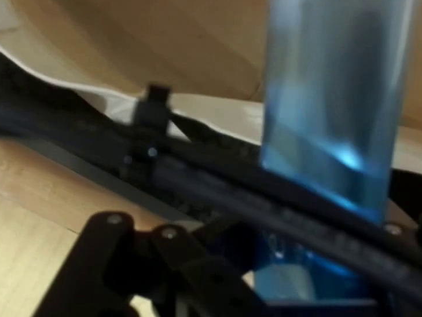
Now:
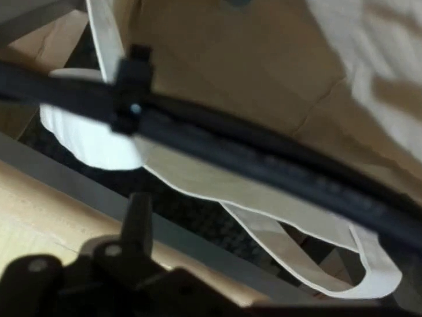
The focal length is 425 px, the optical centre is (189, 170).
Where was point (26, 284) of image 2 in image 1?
on the gripper
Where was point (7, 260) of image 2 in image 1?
out of view
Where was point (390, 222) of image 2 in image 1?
on the gripper
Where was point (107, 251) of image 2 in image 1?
on the gripper
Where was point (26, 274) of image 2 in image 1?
on the gripper
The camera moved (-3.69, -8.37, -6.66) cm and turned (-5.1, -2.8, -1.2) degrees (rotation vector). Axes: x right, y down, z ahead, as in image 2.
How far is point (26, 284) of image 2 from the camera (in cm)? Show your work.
Match in image 1: it moves with the camera, so can't triangulate
Depth ~ 9.9 cm
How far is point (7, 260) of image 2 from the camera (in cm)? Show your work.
Match in image 1: out of view, so can't triangulate
Depth ~ 31.7 cm
